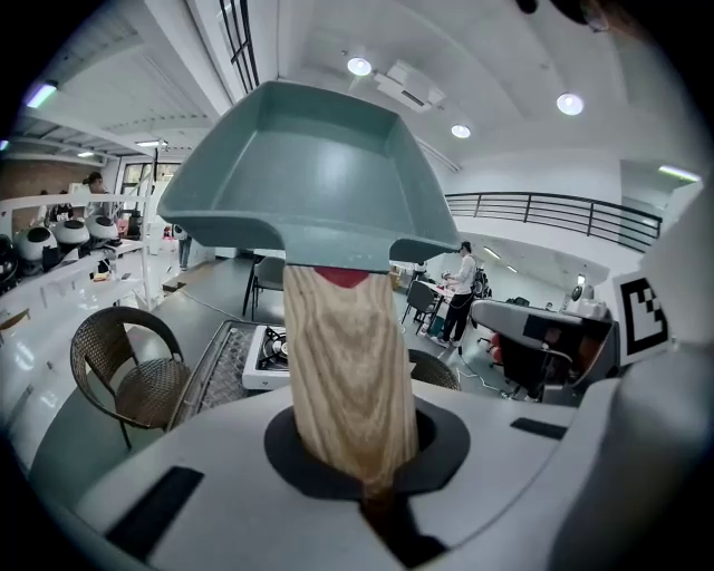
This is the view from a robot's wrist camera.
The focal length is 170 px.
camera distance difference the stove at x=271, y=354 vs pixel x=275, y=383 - 0.07 meters
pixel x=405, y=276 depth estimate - 5.40 meters
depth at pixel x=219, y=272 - 2.78 meters
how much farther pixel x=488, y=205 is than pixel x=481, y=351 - 1.19 meters
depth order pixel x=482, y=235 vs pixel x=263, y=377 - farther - pixel x=482, y=235
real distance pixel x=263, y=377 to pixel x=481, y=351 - 3.30 meters
